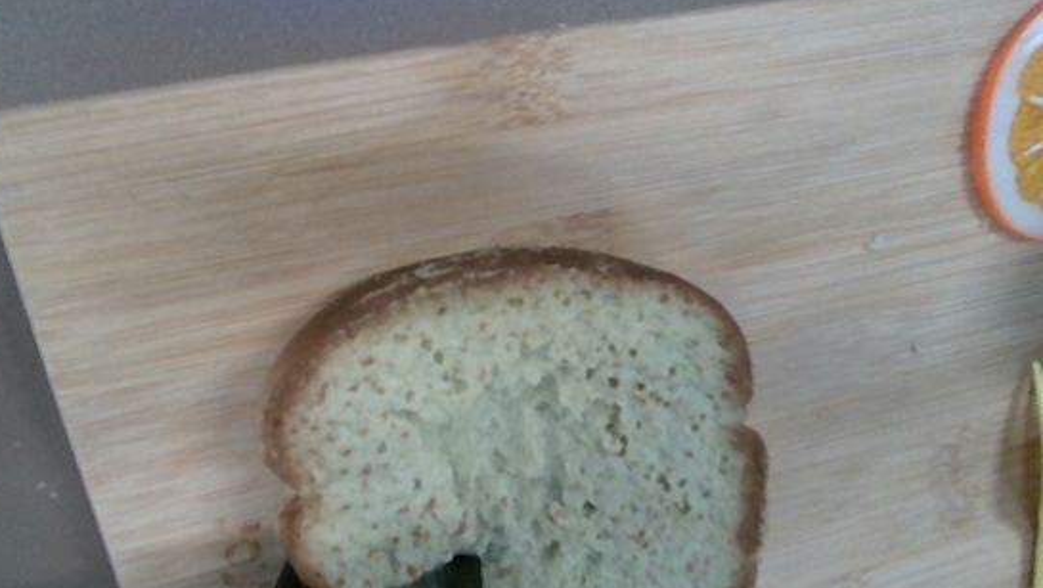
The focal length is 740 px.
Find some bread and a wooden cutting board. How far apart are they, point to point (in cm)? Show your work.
Bread: at (531, 408), depth ≈ 14.3 cm
Wooden cutting board: at (764, 154), depth ≈ 15.9 cm
Gap across the image ≈ 7.5 cm
Depth gap = 15.9 − 14.3 = 1.6 cm
Straight-line distance = √(gap across the image² + depth gap²) = √(7.5² + 1.6²) = 7.7 cm
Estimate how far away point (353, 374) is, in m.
0.135
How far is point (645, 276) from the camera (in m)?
0.145
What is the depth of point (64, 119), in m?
0.129
